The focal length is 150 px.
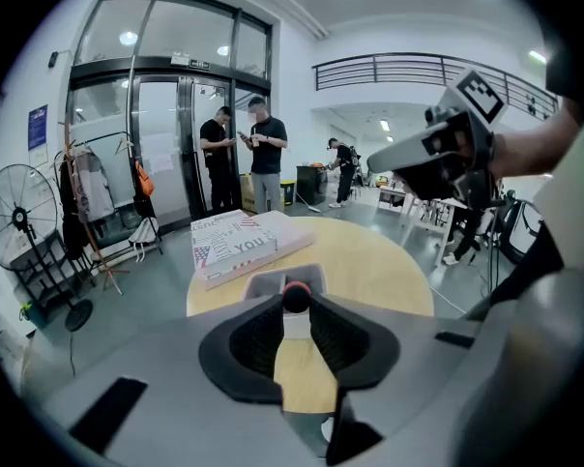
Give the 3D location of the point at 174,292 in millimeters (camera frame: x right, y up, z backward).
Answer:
(-1020, -522, -1027)

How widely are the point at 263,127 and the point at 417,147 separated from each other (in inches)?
66.92

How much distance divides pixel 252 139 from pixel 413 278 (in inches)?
64.35

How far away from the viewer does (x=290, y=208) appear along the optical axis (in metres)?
2.90

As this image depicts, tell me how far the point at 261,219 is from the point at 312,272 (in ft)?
1.03

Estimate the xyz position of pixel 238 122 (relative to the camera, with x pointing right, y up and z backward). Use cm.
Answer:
(-99.1, 201.2, -215.2)

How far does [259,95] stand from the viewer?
86.95 inches

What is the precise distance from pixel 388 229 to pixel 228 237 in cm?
242.8

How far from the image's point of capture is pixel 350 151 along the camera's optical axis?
233.3 cm

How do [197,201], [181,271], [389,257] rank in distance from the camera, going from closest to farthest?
[389,257] → [181,271] → [197,201]

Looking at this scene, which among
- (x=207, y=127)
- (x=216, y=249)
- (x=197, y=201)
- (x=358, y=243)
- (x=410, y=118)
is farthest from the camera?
(x=410, y=118)

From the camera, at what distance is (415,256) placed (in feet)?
4.75

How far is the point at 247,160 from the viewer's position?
99.75 inches

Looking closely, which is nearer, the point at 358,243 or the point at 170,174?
the point at 358,243

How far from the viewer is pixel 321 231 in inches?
19.62

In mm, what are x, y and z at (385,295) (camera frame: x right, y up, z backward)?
(184, -125, -248)

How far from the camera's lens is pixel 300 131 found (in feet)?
9.87

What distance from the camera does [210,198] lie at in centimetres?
225.2

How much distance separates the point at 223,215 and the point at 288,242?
0.23 m

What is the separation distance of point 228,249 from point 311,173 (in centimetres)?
288.3

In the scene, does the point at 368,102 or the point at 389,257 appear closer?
the point at 389,257

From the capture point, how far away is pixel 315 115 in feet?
10.62

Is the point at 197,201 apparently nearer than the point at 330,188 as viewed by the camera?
Yes
